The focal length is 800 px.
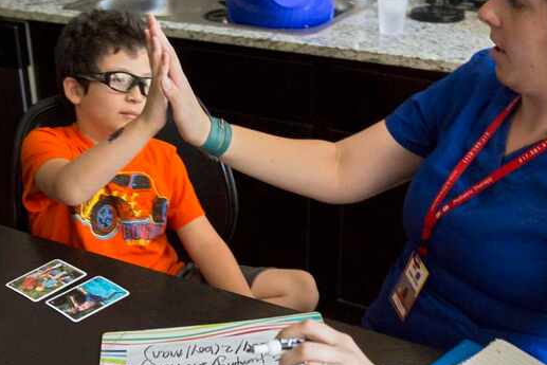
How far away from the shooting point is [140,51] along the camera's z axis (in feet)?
5.16

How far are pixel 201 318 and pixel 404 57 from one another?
1.15m

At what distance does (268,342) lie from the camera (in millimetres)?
1024

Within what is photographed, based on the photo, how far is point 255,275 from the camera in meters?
1.70

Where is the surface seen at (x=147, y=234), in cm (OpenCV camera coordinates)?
(-25, 10, 159)

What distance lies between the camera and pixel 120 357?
1040mm

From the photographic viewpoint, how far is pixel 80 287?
121 cm

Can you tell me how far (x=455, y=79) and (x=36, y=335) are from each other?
2.71 feet

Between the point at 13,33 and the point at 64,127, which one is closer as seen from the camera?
the point at 64,127

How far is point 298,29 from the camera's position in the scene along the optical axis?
7.61ft

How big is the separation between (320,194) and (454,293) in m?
0.35

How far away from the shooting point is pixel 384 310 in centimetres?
140

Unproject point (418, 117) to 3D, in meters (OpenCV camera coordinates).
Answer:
(0.26, -0.12, 1.45)

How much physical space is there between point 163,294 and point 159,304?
0.02m

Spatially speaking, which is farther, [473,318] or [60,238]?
[60,238]

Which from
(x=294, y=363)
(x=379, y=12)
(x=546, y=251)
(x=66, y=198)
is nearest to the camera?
(x=294, y=363)

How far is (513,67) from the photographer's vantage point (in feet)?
3.85

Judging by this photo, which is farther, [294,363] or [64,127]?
[64,127]

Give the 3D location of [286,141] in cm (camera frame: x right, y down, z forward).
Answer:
(2, -8, 150)

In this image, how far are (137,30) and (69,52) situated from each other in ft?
0.45

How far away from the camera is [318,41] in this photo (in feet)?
7.15

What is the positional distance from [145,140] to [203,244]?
1.12ft

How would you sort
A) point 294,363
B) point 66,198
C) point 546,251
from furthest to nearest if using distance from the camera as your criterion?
point 66,198
point 546,251
point 294,363
